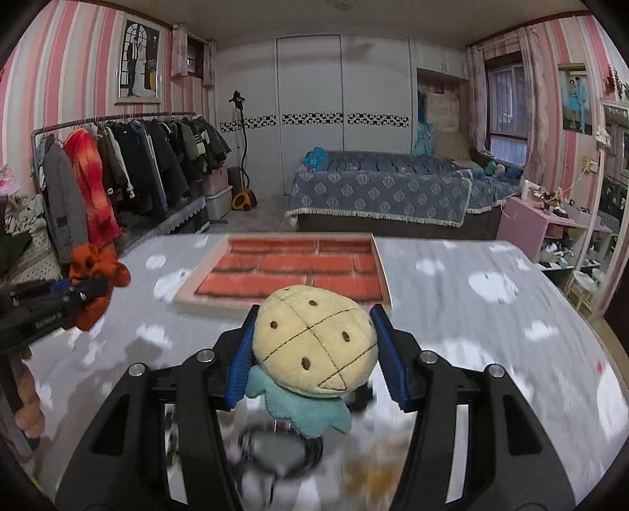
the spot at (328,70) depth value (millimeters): 2798
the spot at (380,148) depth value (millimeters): 3298
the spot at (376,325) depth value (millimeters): 105
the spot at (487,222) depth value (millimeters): 1599
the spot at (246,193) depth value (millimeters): 3228
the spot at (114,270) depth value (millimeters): 188
